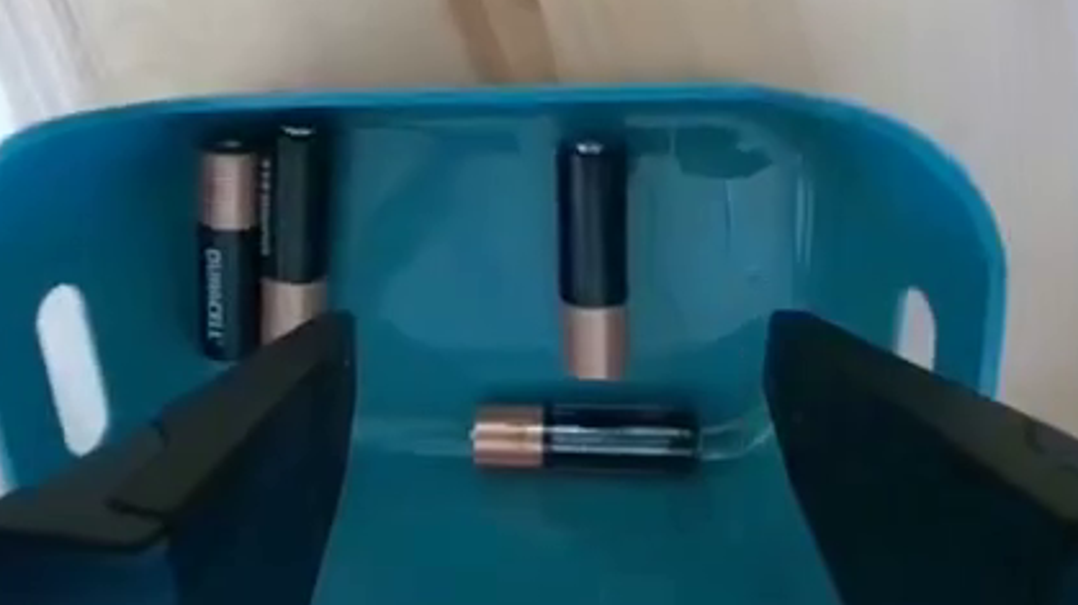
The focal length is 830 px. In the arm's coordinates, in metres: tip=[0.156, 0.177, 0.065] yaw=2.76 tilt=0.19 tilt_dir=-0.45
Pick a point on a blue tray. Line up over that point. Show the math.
Blue tray: at (21, 258)
Where the gripper would land: (607, 190)
Error right in the image ≈ -0.099 m
Error up in the image ≈ -0.003 m
Image right, in the arm's axes = (cos(yaw), sin(yaw)) = (cos(2.76), sin(2.76)) = (-0.928, 0.372)
Image up, in the arm's axes = (-sin(yaw), cos(yaw)) = (-0.372, -0.928)
Move = error right * image right + error up * image up = -0.099 * (-0.928, 0.372) + (-0.003) * (-0.372, -0.928) = (0.093, -0.034) m
Target = tip + move = (0.156, 0.177) + (0.093, -0.034) = (0.249, 0.143) m
Length of the move = sqrt(0.093^2 + (-0.034)^2) = 0.099 m
Lined up already (within 0.02 m)? 0.099 >= 0.02, so no
